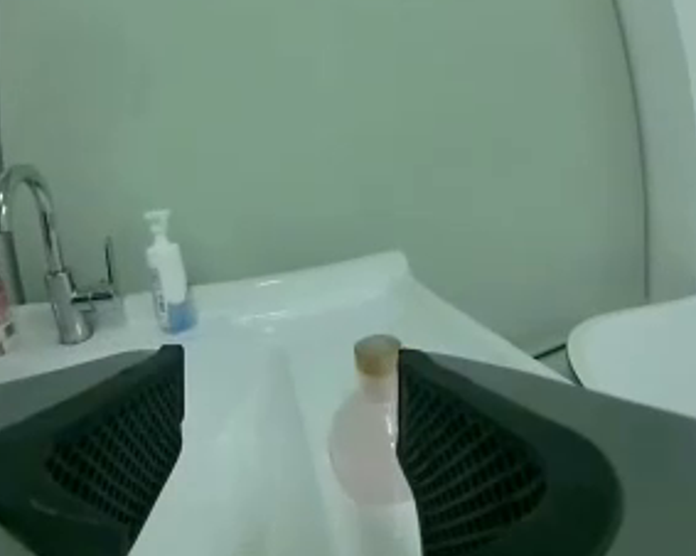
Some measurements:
Say the depth of the bottle at [372, 446]. (in inches) -> 10.4 inches
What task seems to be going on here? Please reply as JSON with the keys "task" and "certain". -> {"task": "gripper reaching toward a clear container with a brownish top at a sink", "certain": false}
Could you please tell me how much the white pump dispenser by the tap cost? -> I'm sorry, but the photo can't show what the pump dispenser cost.
Let me know the depth of the spot at [547, 392]. (in inches) -> 3.3 inches
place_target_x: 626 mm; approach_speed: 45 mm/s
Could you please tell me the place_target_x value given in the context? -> The place_target_x value is 626 mm.
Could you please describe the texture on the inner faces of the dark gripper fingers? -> The inner faces of the gripper fingers have a grid-like, mesh-style texture.
